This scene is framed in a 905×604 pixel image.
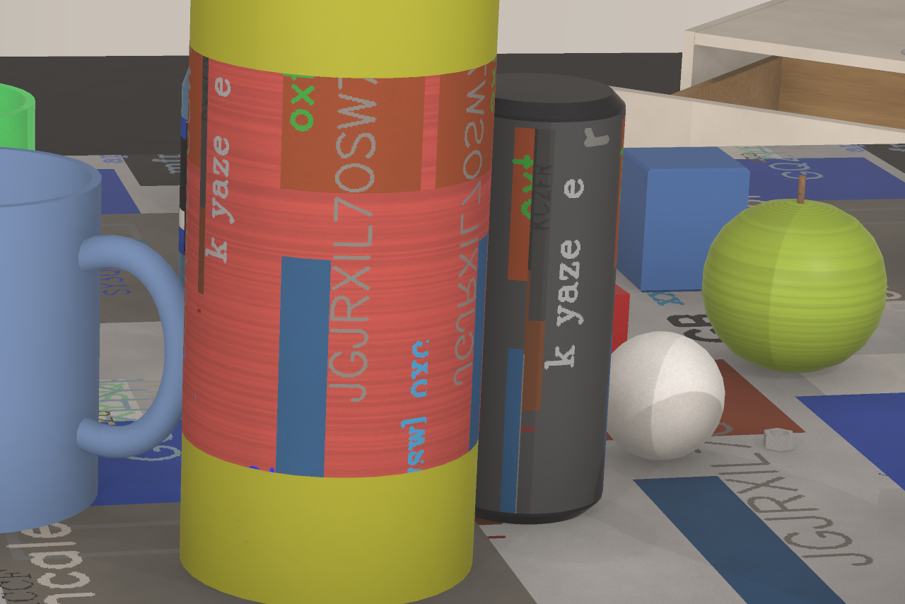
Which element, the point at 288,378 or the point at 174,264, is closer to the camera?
the point at 288,378

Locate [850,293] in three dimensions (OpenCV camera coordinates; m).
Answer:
(0.142, -0.003, 1.077)

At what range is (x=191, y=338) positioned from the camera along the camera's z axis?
867 mm

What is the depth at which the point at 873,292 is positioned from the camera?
108.6 centimetres

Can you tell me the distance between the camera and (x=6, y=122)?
1007 mm

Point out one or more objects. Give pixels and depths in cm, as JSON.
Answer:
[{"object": "mug", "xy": [66, 339], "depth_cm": 90.8}, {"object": "can", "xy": [549, 297], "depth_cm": 91.4}]

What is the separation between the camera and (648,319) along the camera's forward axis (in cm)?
116.9

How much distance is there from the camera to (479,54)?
841mm

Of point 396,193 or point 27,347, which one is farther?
point 27,347

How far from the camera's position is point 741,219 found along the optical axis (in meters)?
1.10

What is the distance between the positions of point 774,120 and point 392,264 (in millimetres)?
1086

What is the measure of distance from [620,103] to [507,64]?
4.80m

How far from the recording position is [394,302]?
2.757 feet

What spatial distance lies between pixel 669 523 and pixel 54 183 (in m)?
0.22

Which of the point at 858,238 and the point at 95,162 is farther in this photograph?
the point at 95,162

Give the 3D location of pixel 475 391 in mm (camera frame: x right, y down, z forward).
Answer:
(7, 26, 877)

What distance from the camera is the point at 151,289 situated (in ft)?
2.95

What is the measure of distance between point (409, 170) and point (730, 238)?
28.4 cm
